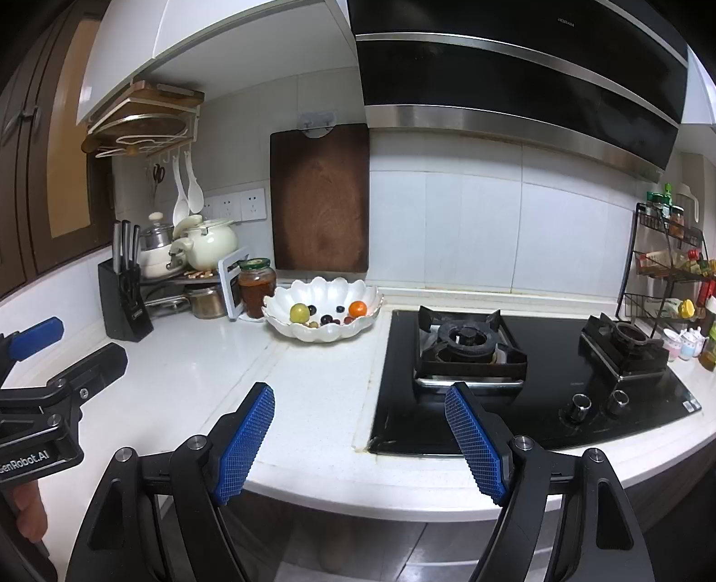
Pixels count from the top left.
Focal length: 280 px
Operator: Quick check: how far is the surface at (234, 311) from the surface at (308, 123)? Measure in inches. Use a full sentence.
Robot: As the crow flies, the surface at (234, 311) to the surface at (308, 123) is 20.9 in.
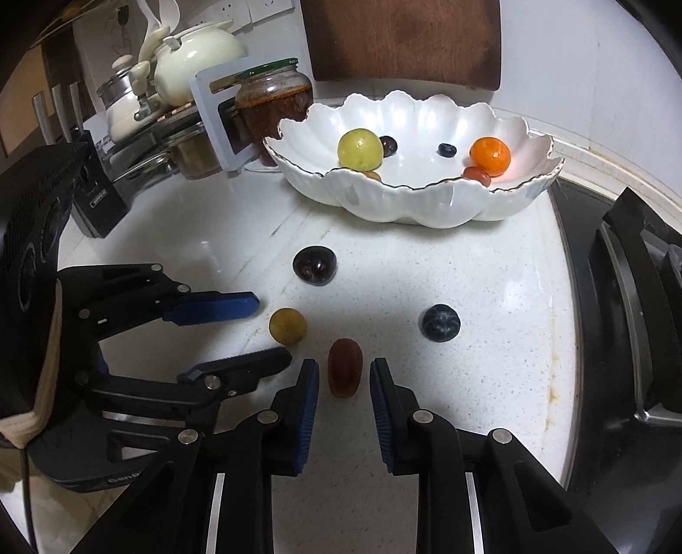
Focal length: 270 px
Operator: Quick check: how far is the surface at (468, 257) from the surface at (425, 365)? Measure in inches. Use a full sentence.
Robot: As the crow flies, the surface at (468, 257) to the surface at (425, 365) is 3.6 in.
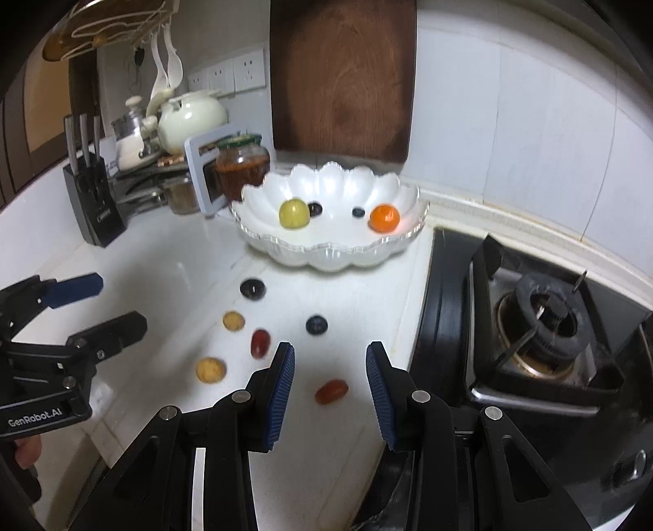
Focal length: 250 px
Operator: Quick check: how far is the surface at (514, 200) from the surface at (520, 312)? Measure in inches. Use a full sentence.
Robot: As the crow flies, the surface at (514, 200) to the surface at (520, 312) is 11.0 in.
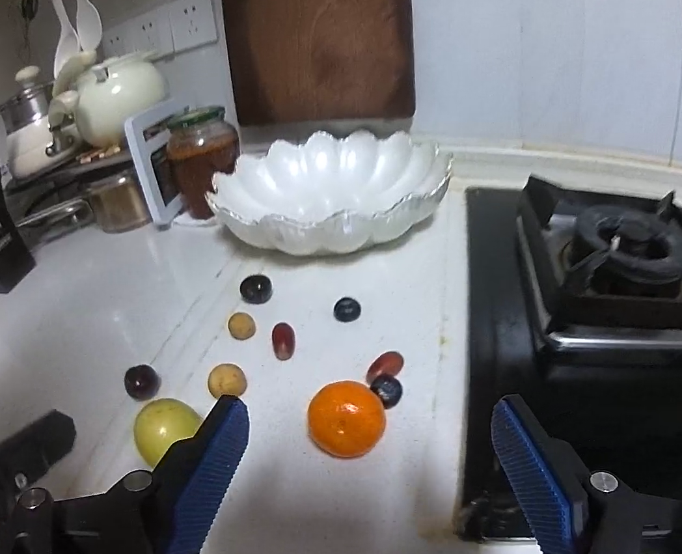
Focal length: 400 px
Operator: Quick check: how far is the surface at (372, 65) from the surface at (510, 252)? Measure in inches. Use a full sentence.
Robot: As the crow flies, the surface at (372, 65) to the surface at (510, 252) is 11.9 in.
